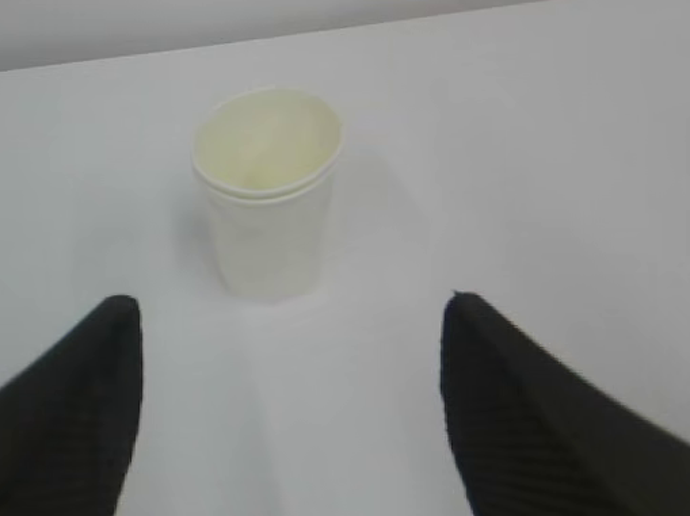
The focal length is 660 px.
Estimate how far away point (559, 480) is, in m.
0.073
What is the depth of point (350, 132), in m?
0.421
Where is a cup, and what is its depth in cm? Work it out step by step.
Location: (269, 146)
Endpoints: (267, 90), (267, 297)
Size in pixels = 297 - 90 = 207 px
True size: about 9.7 cm
Distance = focal length * true size / size in pixels = 660 * 9.7 / 207 = 30.9 cm
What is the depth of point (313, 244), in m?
0.301
